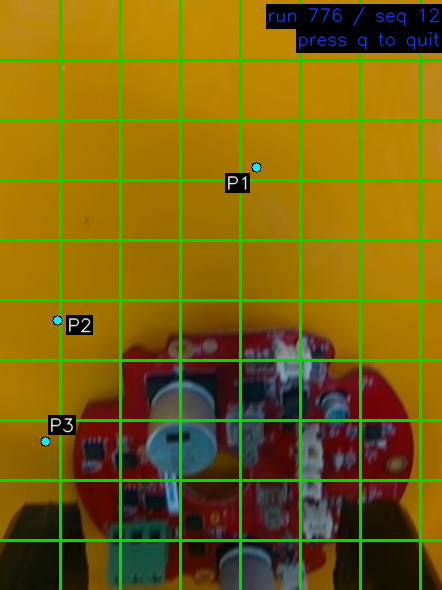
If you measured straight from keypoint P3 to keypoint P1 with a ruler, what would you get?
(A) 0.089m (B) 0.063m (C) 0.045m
(A)
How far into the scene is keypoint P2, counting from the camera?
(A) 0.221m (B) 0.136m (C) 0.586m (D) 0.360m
(B)
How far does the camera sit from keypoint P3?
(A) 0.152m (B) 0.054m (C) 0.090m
(A)
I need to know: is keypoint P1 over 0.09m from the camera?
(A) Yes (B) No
(A)
